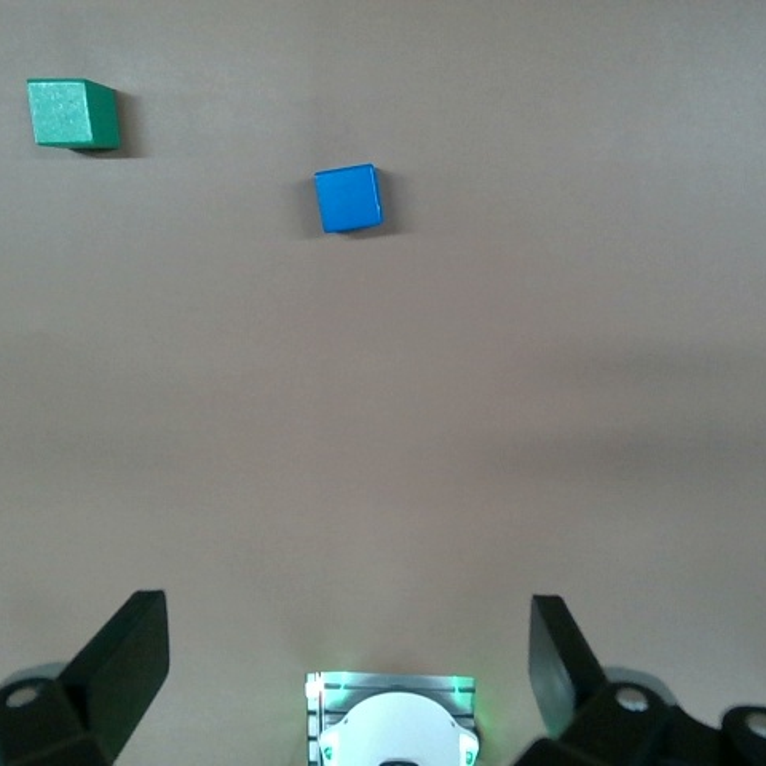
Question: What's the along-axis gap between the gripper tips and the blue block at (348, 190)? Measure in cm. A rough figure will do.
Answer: Approx. 36 cm

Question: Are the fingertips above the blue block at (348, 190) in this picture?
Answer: No

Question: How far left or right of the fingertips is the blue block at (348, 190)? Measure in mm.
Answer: 25 mm to the left

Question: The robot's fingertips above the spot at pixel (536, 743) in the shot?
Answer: Yes

